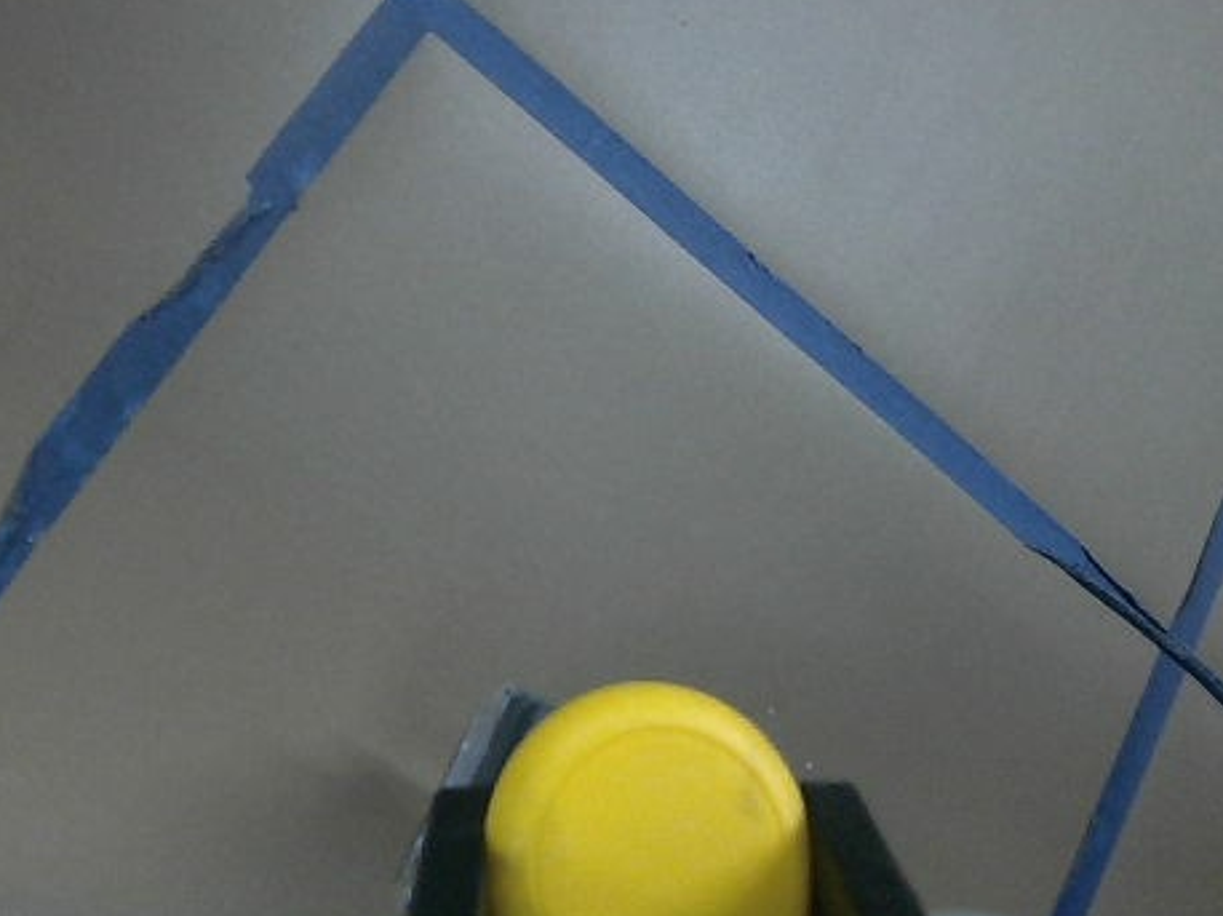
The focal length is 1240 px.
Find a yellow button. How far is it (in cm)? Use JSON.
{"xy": [647, 815], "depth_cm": 14.1}
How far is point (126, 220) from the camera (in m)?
0.213
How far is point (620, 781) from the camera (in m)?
0.143
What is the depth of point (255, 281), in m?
0.222
